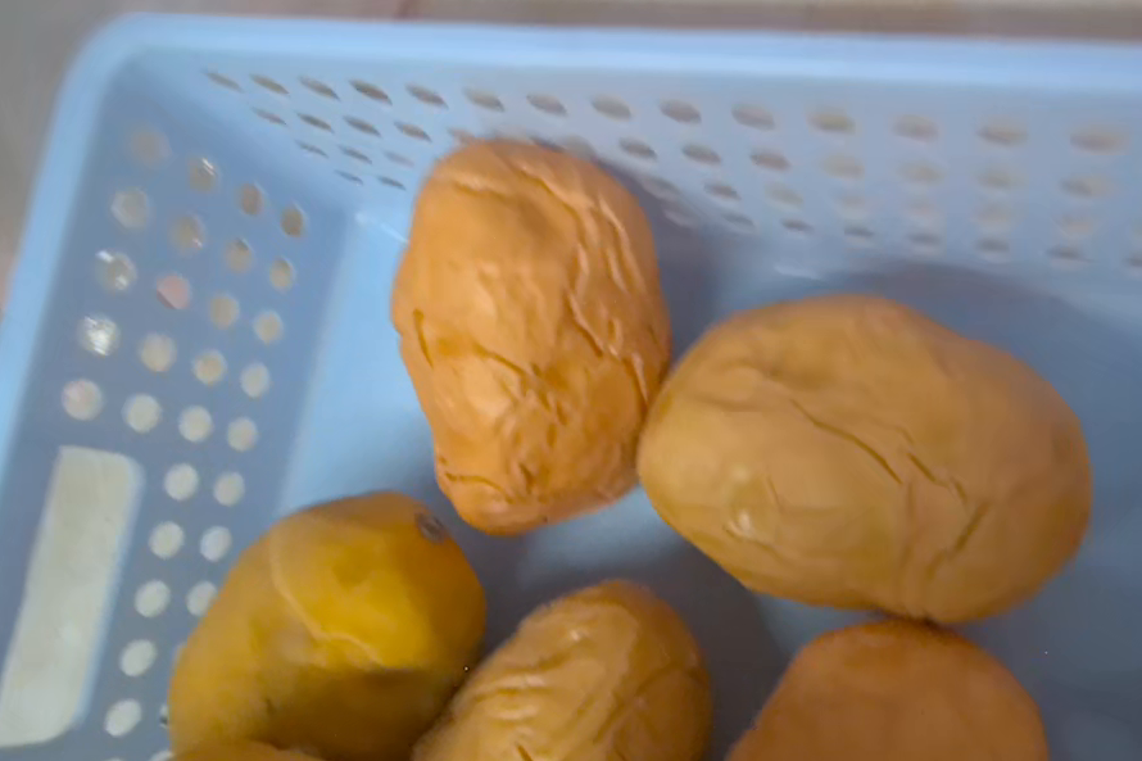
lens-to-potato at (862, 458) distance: 6 in
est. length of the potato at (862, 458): 3 in
